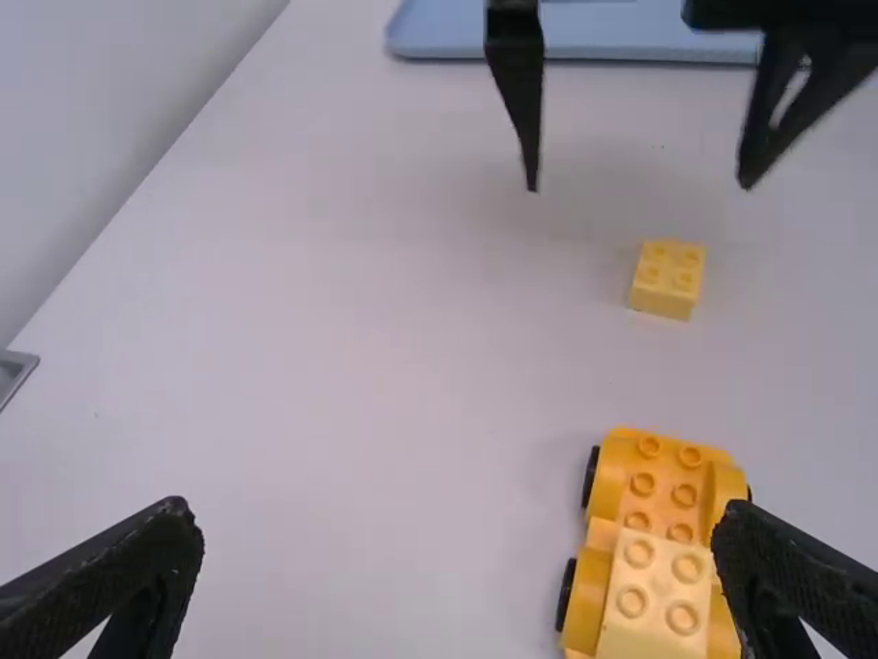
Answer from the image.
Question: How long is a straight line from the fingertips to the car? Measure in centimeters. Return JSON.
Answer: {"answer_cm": 14.9}

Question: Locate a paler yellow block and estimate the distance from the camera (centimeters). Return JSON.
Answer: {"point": [657, 595], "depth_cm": 17.5}

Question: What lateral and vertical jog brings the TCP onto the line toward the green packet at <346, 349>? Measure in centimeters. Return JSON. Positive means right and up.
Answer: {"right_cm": null, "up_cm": null}

